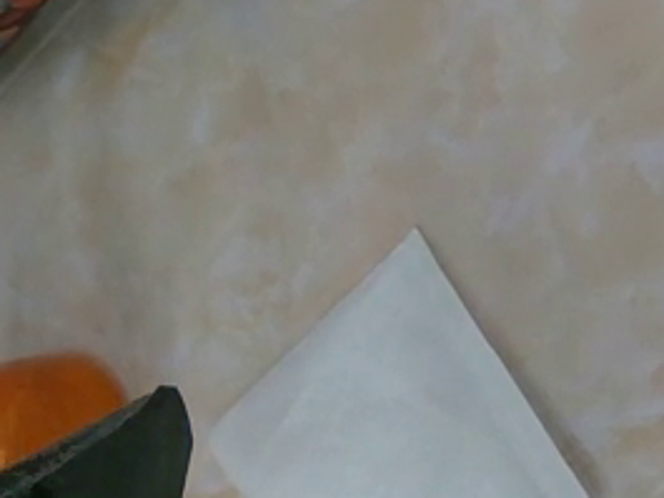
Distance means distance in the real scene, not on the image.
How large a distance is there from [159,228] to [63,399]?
7.8 cm

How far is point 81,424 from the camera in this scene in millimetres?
407

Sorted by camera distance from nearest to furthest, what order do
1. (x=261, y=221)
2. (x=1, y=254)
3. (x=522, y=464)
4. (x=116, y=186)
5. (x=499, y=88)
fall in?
(x=522, y=464) < (x=499, y=88) < (x=261, y=221) < (x=116, y=186) < (x=1, y=254)

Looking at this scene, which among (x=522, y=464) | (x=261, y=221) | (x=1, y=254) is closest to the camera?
(x=522, y=464)

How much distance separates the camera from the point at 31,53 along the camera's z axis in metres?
0.480

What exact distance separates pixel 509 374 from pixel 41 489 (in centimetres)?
23.3

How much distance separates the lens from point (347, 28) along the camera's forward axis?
377mm

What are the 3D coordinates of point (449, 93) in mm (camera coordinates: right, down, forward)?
(42, -55, 347)

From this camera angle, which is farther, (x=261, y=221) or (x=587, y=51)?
(x=261, y=221)

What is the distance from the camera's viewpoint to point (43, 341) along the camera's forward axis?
0.459m

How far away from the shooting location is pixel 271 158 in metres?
0.392

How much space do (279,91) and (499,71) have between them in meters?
0.096

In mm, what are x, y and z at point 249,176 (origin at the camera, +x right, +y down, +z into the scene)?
(-31, -28, 398)

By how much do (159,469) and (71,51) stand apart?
1.173ft

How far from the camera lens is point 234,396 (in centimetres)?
39.2

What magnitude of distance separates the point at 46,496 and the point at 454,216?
0.247 metres

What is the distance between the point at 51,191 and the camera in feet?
1.523

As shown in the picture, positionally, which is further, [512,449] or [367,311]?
[367,311]

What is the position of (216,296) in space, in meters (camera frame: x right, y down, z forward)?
(-0.044, 0.019, 0.402)

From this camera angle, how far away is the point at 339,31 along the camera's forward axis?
0.379 meters

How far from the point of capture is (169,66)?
0.429 metres

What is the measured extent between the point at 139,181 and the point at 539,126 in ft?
0.605

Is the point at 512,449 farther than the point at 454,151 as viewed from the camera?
No
